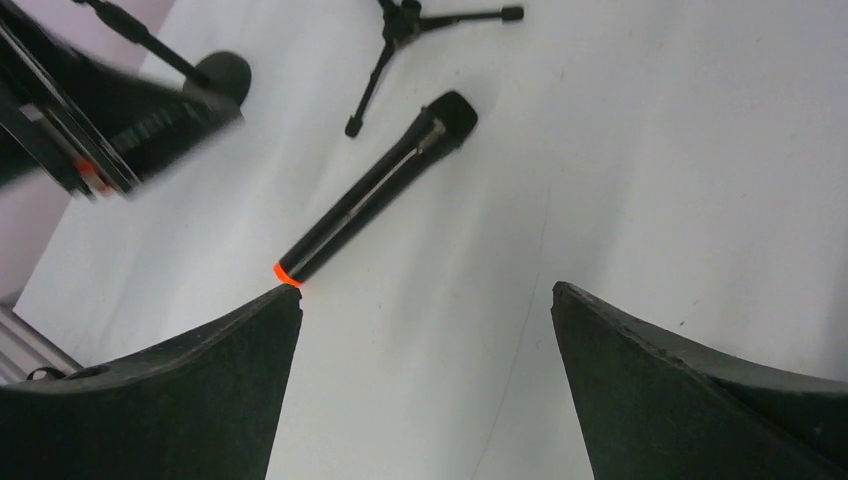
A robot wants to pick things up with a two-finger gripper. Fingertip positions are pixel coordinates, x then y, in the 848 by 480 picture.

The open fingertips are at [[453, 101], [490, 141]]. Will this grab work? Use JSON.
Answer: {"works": false, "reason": "off_balance"}

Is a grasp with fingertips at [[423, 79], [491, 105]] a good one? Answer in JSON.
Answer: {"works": false, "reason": "slips"}

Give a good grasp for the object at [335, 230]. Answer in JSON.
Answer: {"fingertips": [[353, 179], [408, 220]]}

